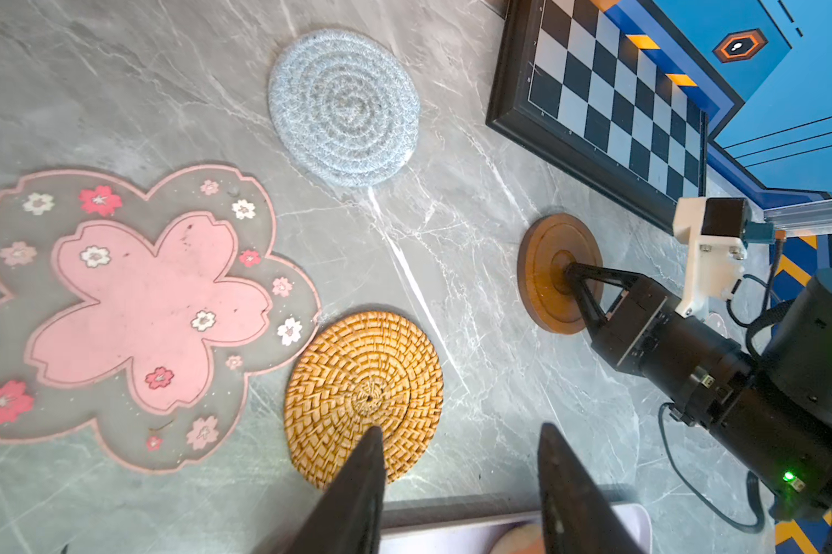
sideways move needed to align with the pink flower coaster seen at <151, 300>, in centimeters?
16 cm left
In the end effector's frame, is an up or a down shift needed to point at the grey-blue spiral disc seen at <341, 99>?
up
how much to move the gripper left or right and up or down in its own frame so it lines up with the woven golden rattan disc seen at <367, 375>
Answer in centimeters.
6 cm left and 10 cm down
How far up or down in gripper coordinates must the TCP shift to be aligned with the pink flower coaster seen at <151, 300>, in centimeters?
3 cm down
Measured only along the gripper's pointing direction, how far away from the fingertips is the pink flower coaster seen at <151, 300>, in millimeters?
101 mm
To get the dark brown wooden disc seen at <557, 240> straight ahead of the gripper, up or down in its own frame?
down
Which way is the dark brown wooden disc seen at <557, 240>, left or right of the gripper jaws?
right
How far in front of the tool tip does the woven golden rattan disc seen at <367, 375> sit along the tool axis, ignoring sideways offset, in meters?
0.12 m
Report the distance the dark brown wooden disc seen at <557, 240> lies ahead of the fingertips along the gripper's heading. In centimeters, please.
25 cm
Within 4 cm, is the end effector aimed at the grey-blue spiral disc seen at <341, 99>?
no
